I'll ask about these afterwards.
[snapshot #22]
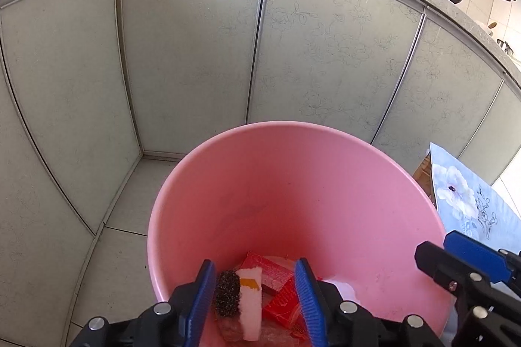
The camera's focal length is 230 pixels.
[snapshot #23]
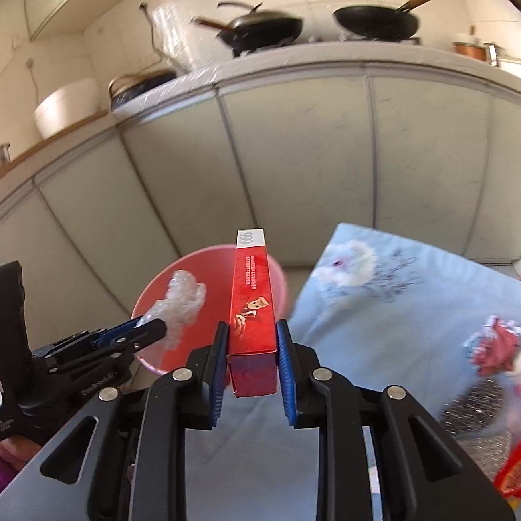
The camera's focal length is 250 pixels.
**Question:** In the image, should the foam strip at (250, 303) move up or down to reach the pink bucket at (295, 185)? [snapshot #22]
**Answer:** up

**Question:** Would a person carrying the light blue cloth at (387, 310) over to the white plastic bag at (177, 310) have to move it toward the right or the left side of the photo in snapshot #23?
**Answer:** left

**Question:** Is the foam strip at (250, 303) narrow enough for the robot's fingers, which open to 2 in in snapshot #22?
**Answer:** yes

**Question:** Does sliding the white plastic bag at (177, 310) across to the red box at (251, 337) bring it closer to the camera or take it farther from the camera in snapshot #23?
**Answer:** closer

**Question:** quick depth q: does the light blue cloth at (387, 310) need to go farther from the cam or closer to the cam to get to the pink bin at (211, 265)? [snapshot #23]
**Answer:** farther

